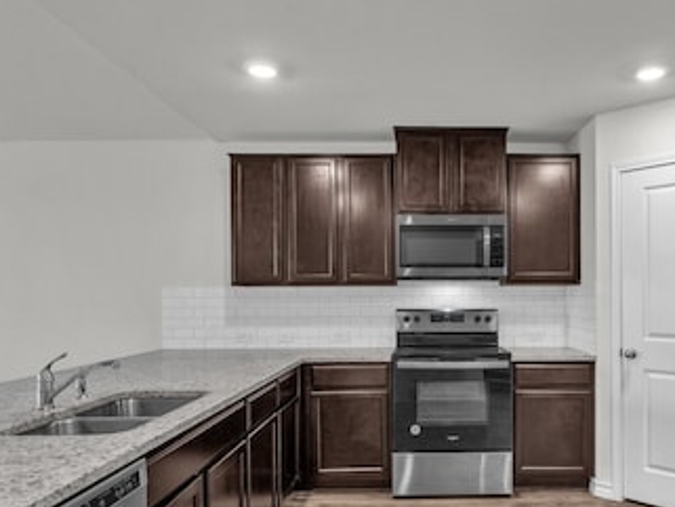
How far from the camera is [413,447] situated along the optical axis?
3808 mm

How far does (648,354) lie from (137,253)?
3671 millimetres

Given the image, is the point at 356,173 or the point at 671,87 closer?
the point at 671,87

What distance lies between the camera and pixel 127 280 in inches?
189

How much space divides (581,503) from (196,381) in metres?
2.40

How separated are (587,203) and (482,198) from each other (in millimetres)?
725

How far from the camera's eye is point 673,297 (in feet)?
10.7

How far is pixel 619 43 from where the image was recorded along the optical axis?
2.71 m

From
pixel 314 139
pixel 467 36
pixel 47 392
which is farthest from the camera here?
pixel 314 139

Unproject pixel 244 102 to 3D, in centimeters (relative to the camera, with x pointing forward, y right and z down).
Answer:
(380, -51, -88)

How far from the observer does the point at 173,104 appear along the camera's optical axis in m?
3.91

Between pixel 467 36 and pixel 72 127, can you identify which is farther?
pixel 72 127

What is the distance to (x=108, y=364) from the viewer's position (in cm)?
276

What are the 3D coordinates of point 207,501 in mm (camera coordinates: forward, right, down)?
(2272, -471, 928)

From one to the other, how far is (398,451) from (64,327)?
2675 mm

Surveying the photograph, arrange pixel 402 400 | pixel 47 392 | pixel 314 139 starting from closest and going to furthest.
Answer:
pixel 47 392 < pixel 402 400 < pixel 314 139

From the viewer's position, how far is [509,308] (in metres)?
4.43

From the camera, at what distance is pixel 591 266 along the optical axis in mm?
3874

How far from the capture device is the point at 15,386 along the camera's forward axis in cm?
287

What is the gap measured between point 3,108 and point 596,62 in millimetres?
3845

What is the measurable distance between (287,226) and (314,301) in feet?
2.05

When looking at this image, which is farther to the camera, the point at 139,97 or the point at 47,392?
the point at 139,97

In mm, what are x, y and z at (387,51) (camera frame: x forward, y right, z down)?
(2947, 260, -942)
